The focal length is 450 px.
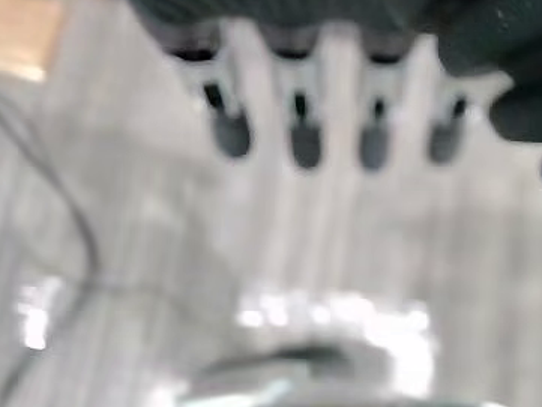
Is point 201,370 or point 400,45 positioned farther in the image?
point 201,370

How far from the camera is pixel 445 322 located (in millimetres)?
587

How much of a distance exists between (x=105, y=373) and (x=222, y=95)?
0.548 m

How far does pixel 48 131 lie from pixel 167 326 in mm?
315

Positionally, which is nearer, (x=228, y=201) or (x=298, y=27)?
(x=298, y=27)

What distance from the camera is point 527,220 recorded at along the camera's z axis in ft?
2.030

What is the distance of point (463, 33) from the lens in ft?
0.214

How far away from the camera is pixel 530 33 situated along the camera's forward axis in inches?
2.25

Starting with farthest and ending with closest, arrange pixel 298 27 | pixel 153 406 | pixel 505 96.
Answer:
pixel 153 406
pixel 298 27
pixel 505 96

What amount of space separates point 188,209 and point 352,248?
0.229 m

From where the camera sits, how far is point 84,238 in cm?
63.3

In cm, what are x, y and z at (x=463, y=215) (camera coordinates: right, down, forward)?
(27.4, 1.6, 61.9)

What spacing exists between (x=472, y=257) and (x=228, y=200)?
0.349m

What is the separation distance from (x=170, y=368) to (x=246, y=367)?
9.9 cm

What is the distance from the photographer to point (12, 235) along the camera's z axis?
2.099 ft

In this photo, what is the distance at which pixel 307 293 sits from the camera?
0.595 m

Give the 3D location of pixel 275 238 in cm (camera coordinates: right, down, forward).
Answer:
(0.8, 4.7, 61.5)

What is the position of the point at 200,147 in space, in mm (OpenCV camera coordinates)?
(-94, -75, 650)

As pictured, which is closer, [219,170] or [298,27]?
[298,27]

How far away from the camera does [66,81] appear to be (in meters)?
0.689

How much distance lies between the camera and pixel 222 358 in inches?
23.03

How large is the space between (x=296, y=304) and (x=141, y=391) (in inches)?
8.98

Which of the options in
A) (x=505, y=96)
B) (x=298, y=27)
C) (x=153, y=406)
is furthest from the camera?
(x=153, y=406)
